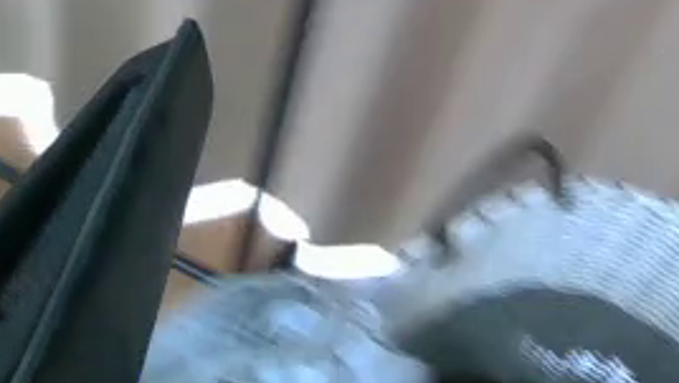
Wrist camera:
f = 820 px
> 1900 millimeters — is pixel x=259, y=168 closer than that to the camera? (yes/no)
Yes.
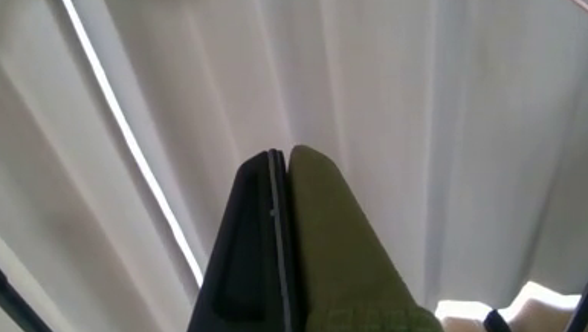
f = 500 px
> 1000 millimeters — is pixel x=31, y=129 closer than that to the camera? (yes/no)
Yes.
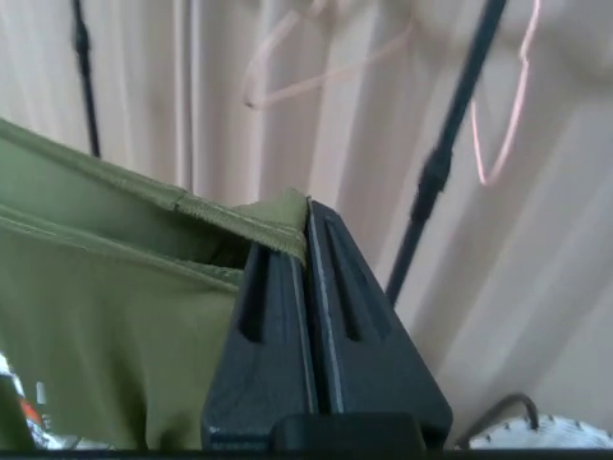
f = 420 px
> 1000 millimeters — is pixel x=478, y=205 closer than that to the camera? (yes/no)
Yes.
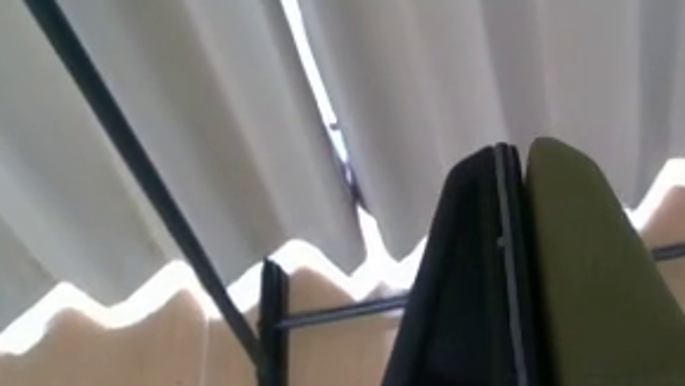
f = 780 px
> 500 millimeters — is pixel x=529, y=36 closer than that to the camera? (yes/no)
No.
